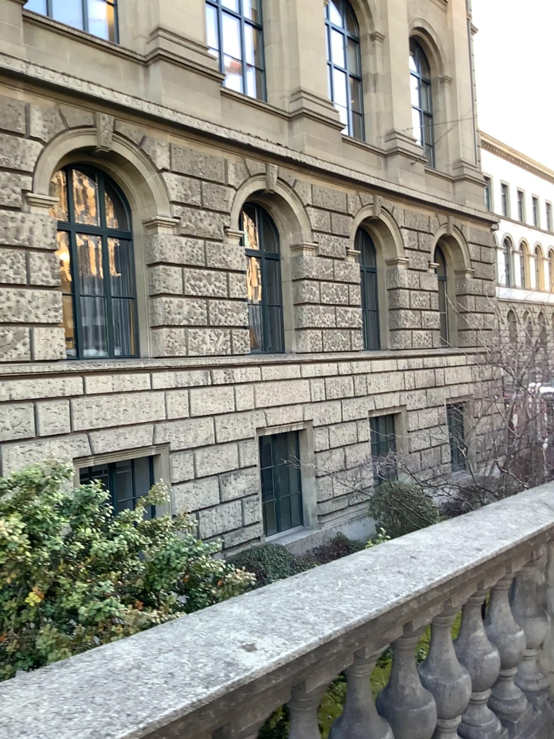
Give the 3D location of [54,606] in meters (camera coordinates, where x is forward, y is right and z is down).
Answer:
(2.01, -0.73, 0.80)

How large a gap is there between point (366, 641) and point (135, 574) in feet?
3.10

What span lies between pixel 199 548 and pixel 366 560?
817mm

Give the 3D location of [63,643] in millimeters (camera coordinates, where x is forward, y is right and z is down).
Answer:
(1951, -678, 902)

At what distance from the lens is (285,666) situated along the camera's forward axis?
4.62ft

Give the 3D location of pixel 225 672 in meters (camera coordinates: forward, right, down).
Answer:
(1.23, -0.10, 0.63)

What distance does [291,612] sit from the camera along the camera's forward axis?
1.51m

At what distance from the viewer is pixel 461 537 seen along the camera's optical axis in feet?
7.25

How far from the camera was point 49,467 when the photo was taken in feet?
7.33

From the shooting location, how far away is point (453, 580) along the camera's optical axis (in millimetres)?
2002

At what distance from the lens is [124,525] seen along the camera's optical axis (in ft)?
7.84

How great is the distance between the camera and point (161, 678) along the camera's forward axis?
3.90 ft

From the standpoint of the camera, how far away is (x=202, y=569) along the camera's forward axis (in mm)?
2443

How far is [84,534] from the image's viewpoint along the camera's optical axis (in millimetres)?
2186

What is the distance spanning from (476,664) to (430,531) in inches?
22.5
